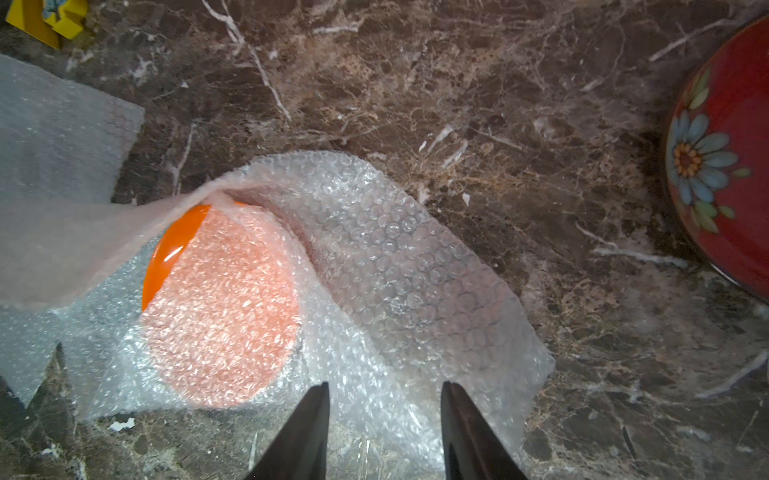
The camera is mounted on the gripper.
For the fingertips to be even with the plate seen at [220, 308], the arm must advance 9.7 centimeters.
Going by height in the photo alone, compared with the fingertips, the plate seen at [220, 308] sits higher.
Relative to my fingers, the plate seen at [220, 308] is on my left.
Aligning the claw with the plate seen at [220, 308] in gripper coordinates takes 12.0 centimeters to the left and 4.0 centimeters down.
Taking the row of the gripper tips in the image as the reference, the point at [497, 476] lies below it.
